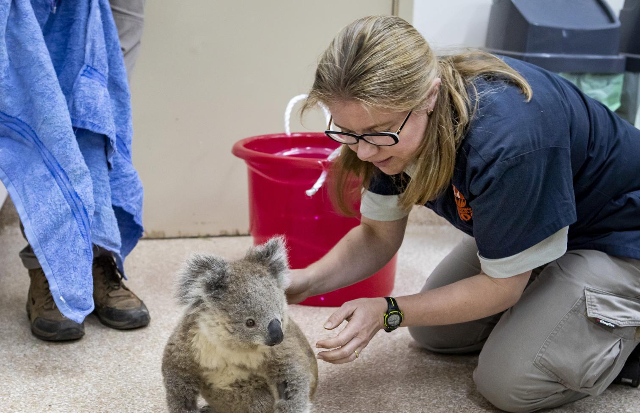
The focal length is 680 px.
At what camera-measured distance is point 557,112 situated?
4.87 feet

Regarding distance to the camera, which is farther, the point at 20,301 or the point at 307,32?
the point at 307,32

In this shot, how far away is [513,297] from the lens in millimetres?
1535

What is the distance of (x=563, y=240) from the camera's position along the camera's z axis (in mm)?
1488

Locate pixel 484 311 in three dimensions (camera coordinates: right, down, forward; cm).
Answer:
(37, 24, 155)

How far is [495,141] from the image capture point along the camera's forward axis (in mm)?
1398

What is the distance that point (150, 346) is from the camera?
2.01 meters

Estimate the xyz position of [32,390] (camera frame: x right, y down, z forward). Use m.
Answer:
(-0.74, 0.47, 1.73)

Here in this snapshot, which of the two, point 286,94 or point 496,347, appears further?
point 286,94

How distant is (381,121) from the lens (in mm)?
1324

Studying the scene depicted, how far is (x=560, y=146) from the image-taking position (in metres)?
1.44

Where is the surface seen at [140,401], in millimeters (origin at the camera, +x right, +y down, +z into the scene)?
(-451, 490, 1692)

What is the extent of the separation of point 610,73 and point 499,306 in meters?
1.68

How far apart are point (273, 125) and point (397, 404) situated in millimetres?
1615

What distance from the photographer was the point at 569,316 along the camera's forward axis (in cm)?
165

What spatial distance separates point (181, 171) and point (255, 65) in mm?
561

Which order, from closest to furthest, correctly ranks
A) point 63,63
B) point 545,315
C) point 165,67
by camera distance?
point 545,315, point 63,63, point 165,67

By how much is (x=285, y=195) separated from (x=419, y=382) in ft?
2.50

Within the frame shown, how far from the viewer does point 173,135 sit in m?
2.95

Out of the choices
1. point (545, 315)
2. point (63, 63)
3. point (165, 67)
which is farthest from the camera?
point (165, 67)

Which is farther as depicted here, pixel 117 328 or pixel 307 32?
pixel 307 32

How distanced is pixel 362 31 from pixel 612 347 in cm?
99

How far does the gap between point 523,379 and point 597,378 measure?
18cm
